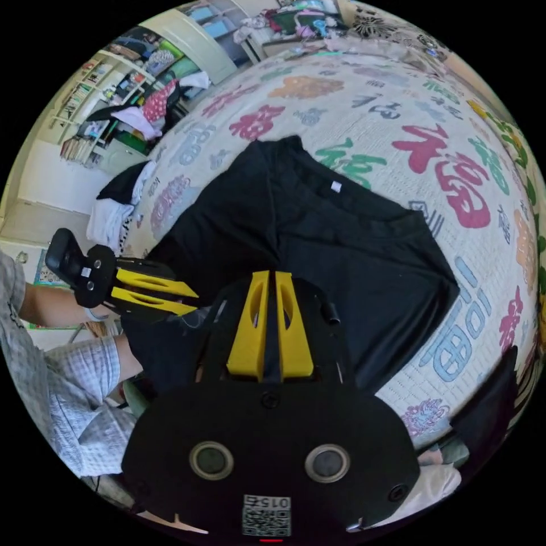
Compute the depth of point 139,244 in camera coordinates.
About 35.9cm from the camera.
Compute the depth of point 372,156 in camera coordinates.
About 16.1cm from the camera.
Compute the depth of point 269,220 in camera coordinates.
About 20.3cm from the camera.
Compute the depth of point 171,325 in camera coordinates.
About 27.1cm from the camera.
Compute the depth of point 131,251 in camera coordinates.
About 38.0cm from the camera.
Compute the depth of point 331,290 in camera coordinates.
About 17.4cm from the camera.
